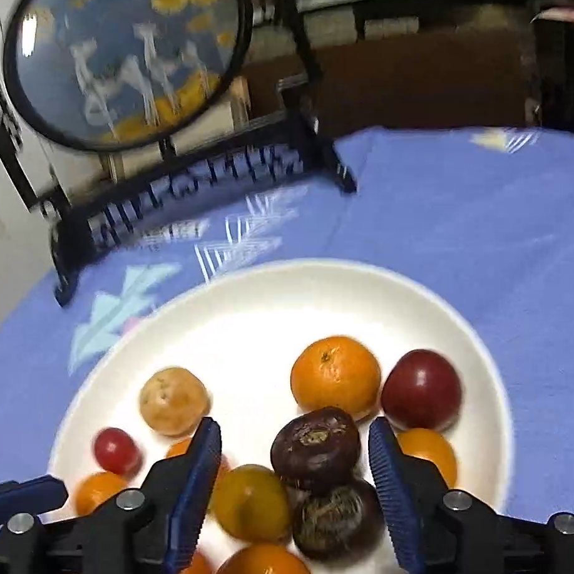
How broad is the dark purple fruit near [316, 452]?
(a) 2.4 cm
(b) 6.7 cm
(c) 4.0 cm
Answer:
(c)
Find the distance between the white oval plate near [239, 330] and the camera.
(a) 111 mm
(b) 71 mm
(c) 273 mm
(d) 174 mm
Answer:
(c)
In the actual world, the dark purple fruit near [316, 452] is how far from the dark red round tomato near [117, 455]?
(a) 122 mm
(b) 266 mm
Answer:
(a)
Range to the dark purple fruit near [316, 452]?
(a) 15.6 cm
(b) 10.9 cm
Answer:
(a)
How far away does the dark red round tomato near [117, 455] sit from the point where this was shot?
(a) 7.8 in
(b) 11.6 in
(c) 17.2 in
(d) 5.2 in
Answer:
(a)
